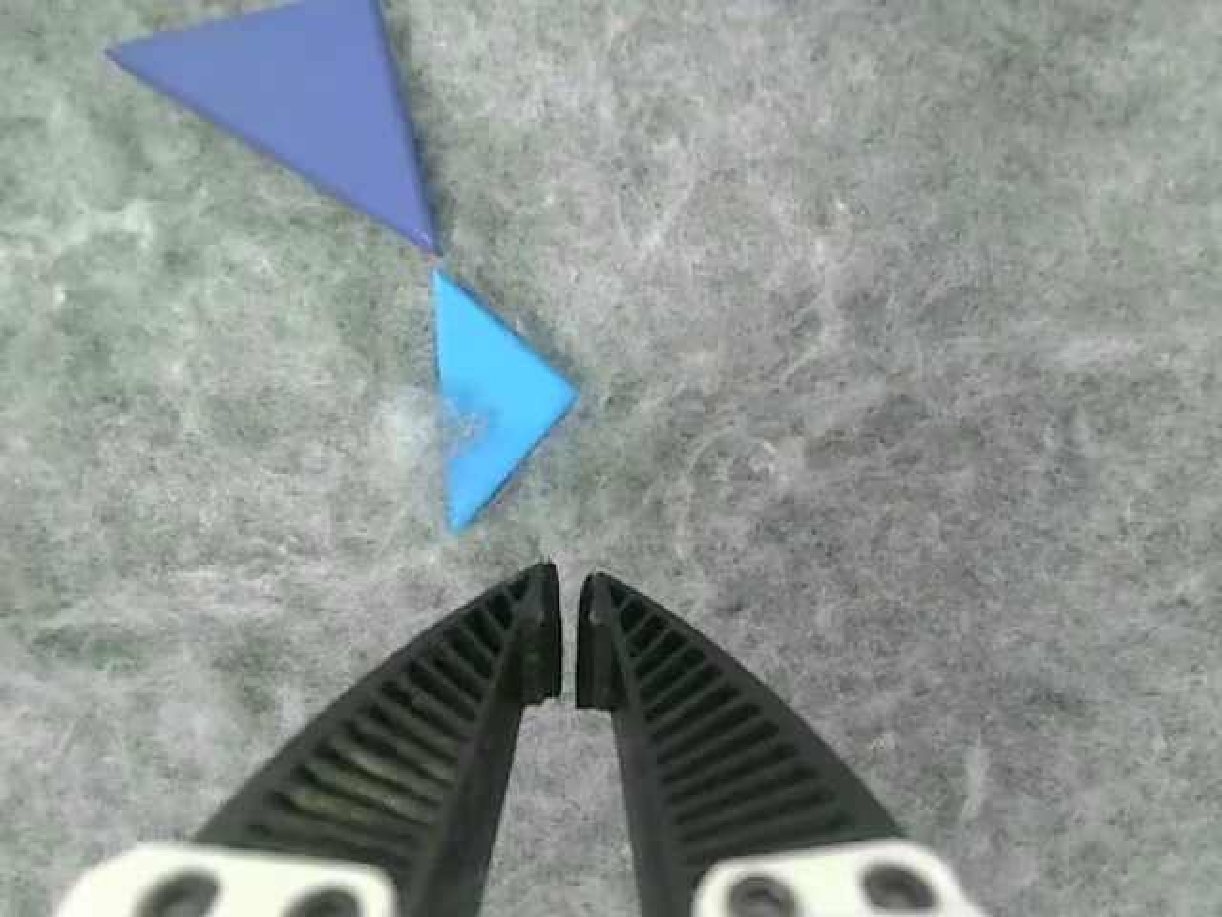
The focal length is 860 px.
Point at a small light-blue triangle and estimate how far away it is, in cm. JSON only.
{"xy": [493, 400], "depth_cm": 15.7}
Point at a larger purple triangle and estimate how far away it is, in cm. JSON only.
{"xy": [308, 98], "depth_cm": 15.4}
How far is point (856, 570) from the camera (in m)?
0.16
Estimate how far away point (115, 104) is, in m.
0.16
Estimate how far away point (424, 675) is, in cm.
10.6
